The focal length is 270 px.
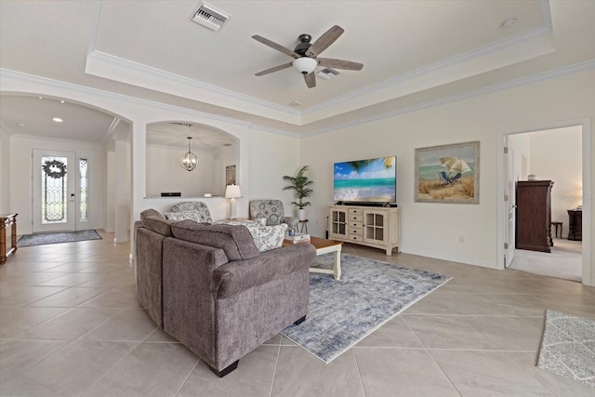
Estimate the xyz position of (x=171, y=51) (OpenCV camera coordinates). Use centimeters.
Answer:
(-158, -185, 338)

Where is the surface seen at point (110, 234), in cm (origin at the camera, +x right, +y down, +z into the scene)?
(-510, 99, 731)

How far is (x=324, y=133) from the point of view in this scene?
6.36m

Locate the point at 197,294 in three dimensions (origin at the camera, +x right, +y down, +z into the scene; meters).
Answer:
(-0.66, 0.63, 1.77)

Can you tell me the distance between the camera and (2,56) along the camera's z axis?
2959 mm

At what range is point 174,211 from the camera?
464cm

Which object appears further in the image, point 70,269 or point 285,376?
point 70,269

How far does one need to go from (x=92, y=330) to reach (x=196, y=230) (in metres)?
1.35

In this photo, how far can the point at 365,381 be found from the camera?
5.46 ft

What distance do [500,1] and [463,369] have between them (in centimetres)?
318

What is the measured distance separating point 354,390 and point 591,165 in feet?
12.9

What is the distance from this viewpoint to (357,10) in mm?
2662

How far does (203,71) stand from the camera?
3.93 m

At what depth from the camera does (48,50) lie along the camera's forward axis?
2.86 metres

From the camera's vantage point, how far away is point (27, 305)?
273 cm

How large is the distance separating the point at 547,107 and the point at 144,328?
17.3 ft

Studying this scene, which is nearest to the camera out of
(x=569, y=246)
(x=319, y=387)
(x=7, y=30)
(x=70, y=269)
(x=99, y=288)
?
(x=319, y=387)

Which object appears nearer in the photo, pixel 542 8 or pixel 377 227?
pixel 542 8

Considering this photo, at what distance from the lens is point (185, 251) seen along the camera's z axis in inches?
74.3

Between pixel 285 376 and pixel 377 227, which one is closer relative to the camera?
pixel 285 376

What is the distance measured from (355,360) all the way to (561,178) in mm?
7895

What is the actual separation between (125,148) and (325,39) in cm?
611

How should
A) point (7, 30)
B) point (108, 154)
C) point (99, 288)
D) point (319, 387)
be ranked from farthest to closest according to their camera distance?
point (108, 154), point (99, 288), point (7, 30), point (319, 387)
